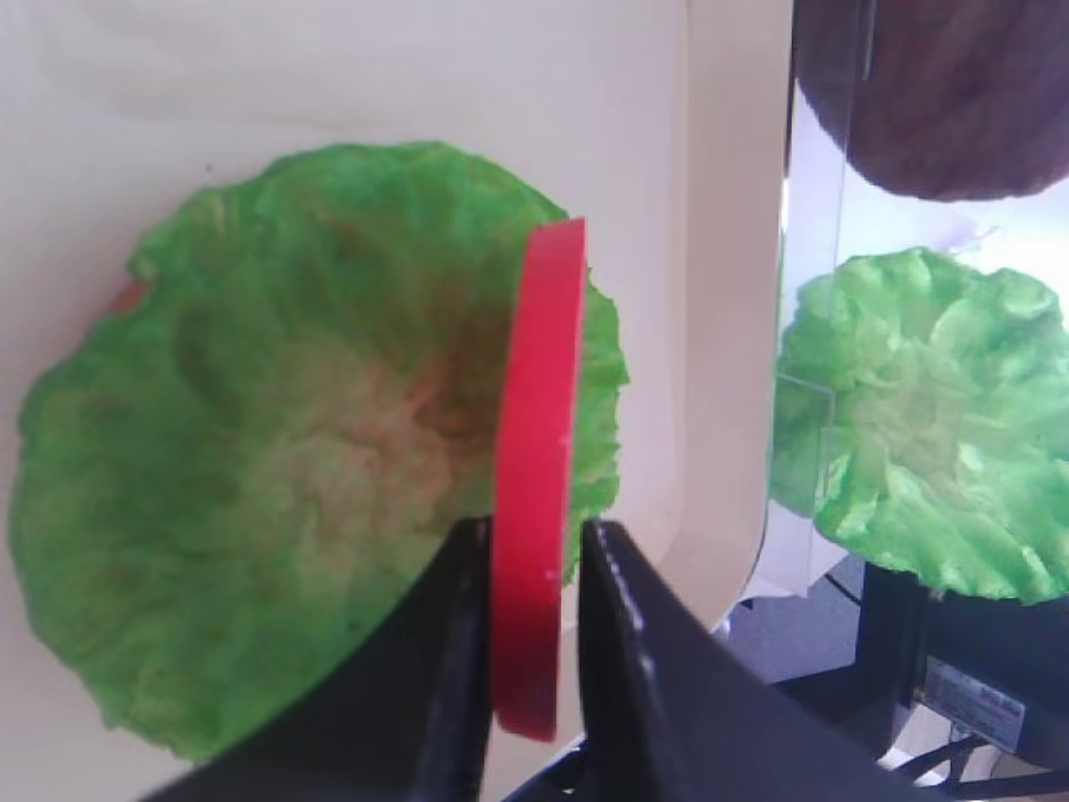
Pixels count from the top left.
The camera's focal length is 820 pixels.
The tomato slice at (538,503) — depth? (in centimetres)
The tomato slice at (538,503) sits about 9.1 centimetres away.
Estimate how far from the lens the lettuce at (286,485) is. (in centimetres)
Its depth is about 14.2 centimetres.
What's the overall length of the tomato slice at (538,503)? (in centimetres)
I'd put the tomato slice at (538,503) at 6.5 centimetres.
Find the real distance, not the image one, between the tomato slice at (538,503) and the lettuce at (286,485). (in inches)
Straight line: 2.7 inches.
